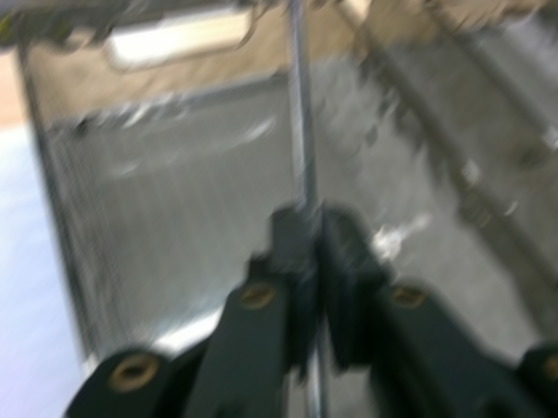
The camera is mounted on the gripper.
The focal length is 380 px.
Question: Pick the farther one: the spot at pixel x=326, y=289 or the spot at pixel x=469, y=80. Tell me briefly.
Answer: the spot at pixel x=469, y=80

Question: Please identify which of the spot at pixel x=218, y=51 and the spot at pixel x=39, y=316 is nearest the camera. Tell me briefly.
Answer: That's the spot at pixel x=39, y=316.

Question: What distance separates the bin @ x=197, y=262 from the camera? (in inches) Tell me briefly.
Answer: It's roughly 7.9in from the lens.

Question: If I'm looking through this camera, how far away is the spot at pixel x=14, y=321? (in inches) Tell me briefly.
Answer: Depth: 7.0in.

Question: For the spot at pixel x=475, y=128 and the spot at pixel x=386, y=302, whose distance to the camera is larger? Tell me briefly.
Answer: It would be the spot at pixel x=475, y=128.

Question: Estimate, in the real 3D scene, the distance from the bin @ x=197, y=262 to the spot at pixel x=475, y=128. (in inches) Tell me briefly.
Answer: 6.5in or so.

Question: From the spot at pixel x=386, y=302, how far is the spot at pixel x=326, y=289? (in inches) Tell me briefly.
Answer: About 0.8in.

